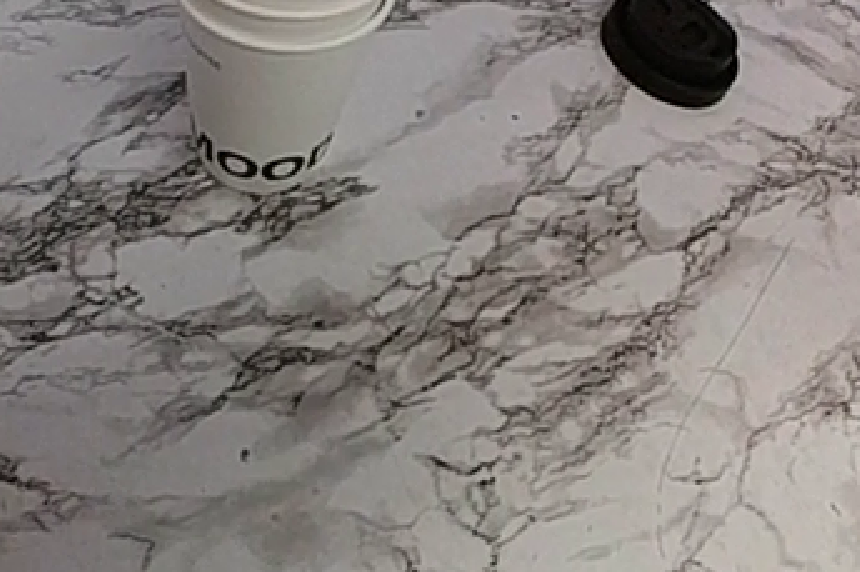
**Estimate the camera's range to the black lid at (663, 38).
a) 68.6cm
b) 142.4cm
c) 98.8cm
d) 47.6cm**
d)

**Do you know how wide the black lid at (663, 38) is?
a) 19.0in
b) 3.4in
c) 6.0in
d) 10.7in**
b)

